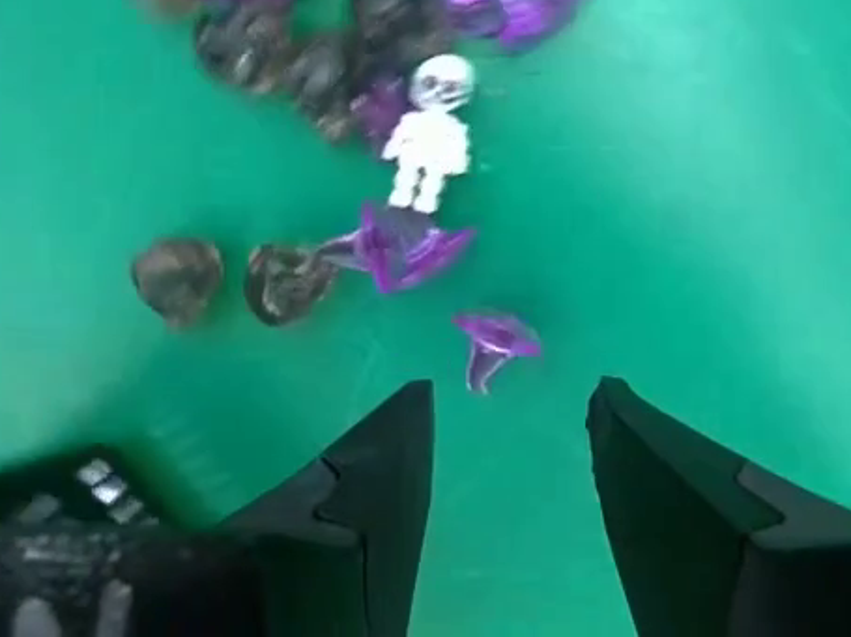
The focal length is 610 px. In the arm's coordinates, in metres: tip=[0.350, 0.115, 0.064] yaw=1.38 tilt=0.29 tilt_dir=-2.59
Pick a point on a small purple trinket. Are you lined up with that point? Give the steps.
Small purple trinket: pixel (494, 340)
Where the gripper would land: (536, 350)
Gap right in the picture ≈ -0.011 m
Gap up in the picture ≈ 0.002 m
Picture right, in the arm's axes = (cos(yaw), sin(yaw)) = (cos(1.38), sin(1.38)) = (0.190, 0.982)
Picture up, in the arm's axes = (-sin(yaw), cos(yaw)) = (-0.982, 0.190)
Move = gap right × picture right + gap up × picture up = -0.011 × (0.190, 0.982) + 0.002 × (-0.982, 0.190) = (-0.004, -0.010) m
New position = tip + move = (0.350, 0.115) + (-0.004, -0.010) = (0.346, 0.105) m
Length of the move = √((-0.004)² + (-0.010)²) = 0.011 m
Lined up (within 0.02 m)? 0.011 < 0.02, so yes
